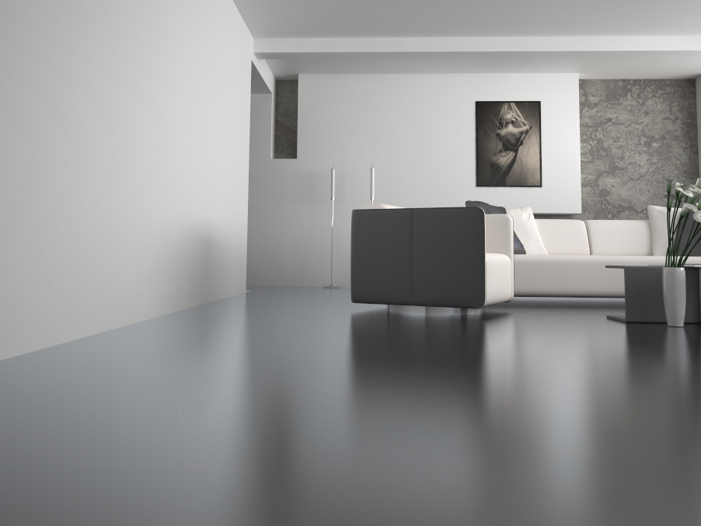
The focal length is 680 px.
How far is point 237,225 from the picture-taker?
19.8ft

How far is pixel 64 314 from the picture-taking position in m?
2.67

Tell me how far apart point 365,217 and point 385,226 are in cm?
16

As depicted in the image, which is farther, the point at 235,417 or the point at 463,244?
the point at 463,244

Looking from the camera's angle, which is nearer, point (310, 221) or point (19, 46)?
point (19, 46)

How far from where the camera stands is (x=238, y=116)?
5978 mm

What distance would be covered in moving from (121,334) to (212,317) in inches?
35.7

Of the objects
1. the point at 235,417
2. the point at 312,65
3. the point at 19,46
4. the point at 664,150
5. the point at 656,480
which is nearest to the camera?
the point at 656,480

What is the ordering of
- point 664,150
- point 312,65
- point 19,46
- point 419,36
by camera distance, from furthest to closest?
point 664,150, point 312,65, point 419,36, point 19,46

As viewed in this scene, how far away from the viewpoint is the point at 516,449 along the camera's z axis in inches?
51.2

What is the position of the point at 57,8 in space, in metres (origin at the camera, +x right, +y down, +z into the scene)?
(-1.11, -0.96, 2.48)

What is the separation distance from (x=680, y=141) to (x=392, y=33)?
393cm

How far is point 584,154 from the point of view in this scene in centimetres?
810

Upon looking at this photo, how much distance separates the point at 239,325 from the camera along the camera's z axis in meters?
3.42

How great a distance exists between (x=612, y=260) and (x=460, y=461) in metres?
4.60

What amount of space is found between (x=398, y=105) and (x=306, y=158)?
1.24 metres

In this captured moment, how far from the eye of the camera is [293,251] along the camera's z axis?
7.93m

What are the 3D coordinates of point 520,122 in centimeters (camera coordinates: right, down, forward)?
(196, -162, 783)

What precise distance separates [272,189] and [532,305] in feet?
12.2

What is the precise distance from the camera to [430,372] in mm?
2129

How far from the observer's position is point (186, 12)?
165 inches

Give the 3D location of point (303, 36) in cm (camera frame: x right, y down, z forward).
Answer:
(-46, -222, 654)
